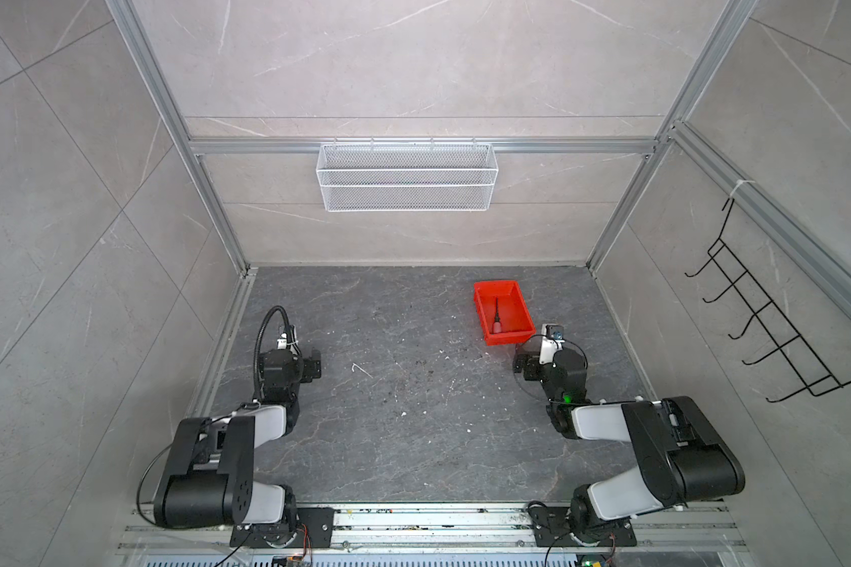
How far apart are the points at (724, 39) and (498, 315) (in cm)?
77.1
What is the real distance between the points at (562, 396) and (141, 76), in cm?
111.3
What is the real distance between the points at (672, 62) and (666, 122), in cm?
13.8
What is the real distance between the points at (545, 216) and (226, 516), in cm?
107.1
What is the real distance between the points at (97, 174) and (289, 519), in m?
0.73
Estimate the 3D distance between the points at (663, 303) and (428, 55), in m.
0.84
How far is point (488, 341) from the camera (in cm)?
103.9
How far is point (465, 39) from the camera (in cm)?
77.1
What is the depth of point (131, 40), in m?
0.75
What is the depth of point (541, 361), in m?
0.85
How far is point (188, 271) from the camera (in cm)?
96.8
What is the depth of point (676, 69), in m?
0.82
